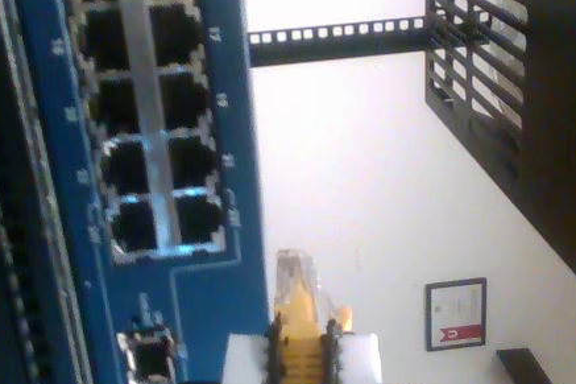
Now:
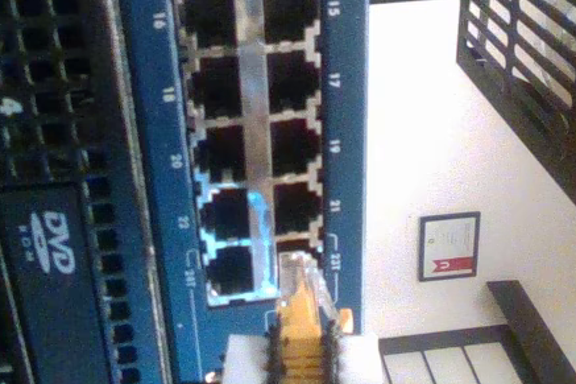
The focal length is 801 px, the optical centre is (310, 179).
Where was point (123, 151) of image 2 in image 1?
[11, 94]
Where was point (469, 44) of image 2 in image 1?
[437, 84]
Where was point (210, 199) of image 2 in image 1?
[107, 154]
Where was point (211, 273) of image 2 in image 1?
[116, 230]
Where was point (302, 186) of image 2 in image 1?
[195, 141]
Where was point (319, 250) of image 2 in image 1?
[218, 205]
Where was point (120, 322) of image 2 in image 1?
[21, 270]
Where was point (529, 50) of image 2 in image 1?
[484, 81]
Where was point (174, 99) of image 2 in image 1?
[64, 52]
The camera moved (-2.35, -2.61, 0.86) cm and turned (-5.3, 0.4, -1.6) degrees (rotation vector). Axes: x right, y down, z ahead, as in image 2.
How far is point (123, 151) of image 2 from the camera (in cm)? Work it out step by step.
Same point in image 1: (11, 94)
Lens distortion: small
Without the rotation = (11, 94) rotated by (5.3, -0.4, 1.6) degrees = (4, 9)
Parallax in y = 9 - 151 = -142 px
Pixels from centre = 9 - 179 = -170 px
Depth = (focal length · move down - pixels from centre · move ahead) / parallax = (801 · (-2.61) - (-170) · 0.86) / (-142) = (-2090.61 - (-146.2)) / (-142) = -1944.41 / (-142) = 13.7 cm
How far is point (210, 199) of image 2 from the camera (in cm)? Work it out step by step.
Same point in image 1: (107, 154)
Lens distortion: small
Without the rotation = (107, 154) rotated by (5.3, -0.4, 1.6) degrees = (101, 73)
Parallax in y = 73 - 199 = -126 px
Pixels from centre = 73 - 179 = -106 px
Depth = (focal length · move down - pixels from centre · move ahead) / parallax = (801 · (-2.61) - (-106) · 0.86) / (-126) = (-2090.61 - (-91.16)) / (-126) = -1999.45 / (-126) = 15.9 cm
